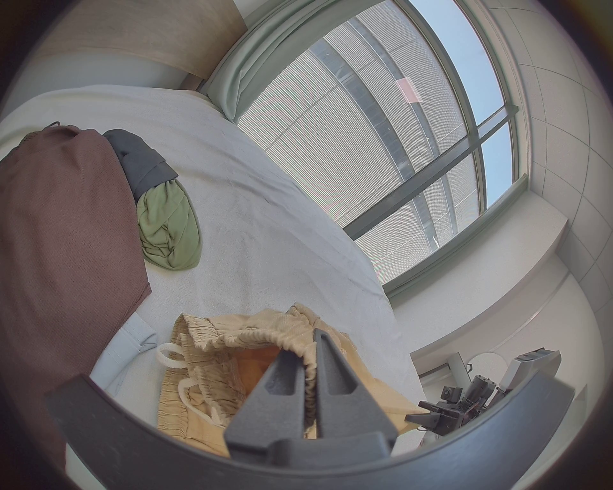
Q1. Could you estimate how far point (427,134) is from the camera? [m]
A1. Close to 1.033 m.

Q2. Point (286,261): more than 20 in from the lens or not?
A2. nope

